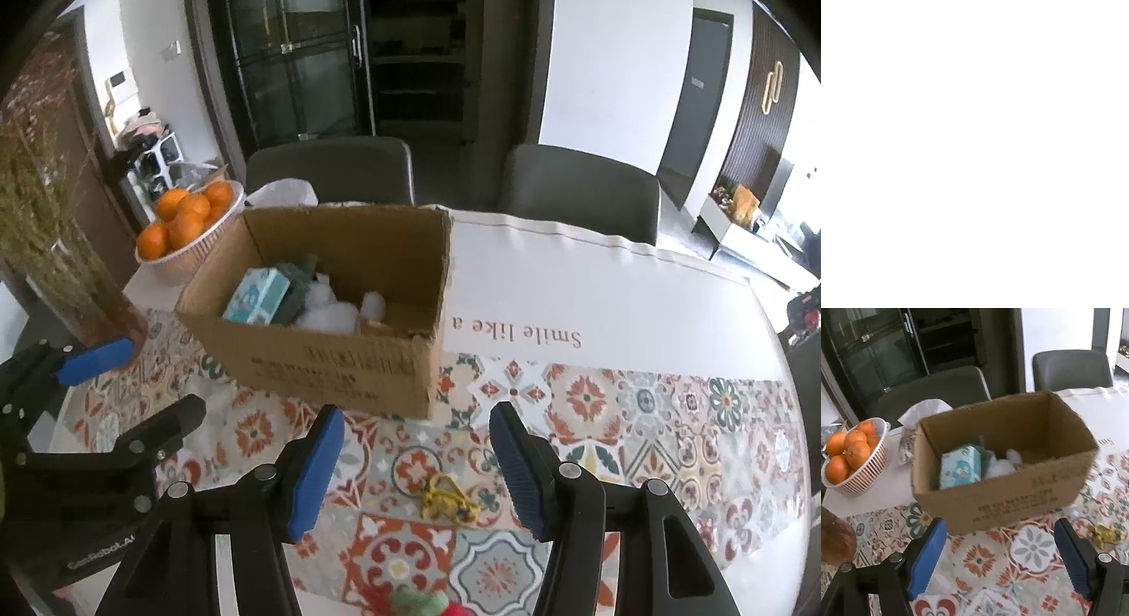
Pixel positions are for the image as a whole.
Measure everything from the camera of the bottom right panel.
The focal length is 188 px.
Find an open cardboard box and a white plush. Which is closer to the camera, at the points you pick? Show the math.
Open cardboard box: pixel (1002, 500), depth ~ 24.0 cm
White plush: pixel (1002, 467), depth ~ 32.2 cm
Depths: 24.0 < 32.2
Closer to the camera: open cardboard box
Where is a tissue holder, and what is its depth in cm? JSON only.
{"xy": [923, 412], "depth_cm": 39.6}
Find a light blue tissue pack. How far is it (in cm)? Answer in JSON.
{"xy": [960, 471], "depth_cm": 24.2}
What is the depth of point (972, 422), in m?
0.303
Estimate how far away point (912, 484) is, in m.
0.199
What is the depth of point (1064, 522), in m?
0.105
